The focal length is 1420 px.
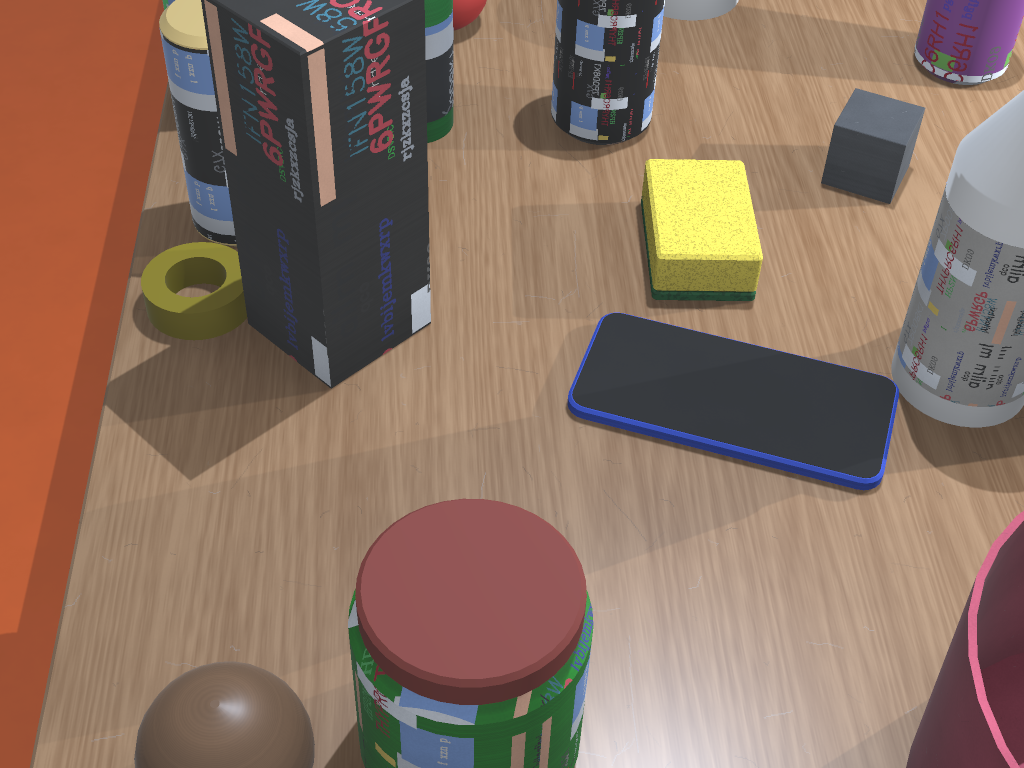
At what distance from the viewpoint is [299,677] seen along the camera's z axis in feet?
1.97

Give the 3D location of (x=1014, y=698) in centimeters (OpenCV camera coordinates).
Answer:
(21.1, 13.2, 59.7)

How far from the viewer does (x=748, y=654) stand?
24.15 inches

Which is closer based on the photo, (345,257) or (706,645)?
(706,645)

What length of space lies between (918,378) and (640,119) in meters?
0.25

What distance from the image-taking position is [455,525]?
1.719 ft

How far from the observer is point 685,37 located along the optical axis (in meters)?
0.96

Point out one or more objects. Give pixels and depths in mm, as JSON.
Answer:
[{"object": "cube", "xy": [872, 145], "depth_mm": 814}, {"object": "jar", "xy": [470, 641], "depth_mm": 489}]

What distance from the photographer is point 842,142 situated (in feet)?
2.70

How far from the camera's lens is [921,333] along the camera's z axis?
69.5 centimetres

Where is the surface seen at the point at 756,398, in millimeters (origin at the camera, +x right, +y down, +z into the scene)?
(122, 7, 710)

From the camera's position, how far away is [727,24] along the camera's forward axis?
968 millimetres

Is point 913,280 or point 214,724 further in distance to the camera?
point 913,280

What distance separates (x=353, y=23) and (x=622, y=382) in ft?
0.75

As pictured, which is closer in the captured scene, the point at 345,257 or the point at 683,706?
the point at 683,706

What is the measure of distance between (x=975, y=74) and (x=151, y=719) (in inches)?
26.16

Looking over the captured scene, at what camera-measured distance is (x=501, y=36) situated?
951mm

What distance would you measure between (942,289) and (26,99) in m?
1.64
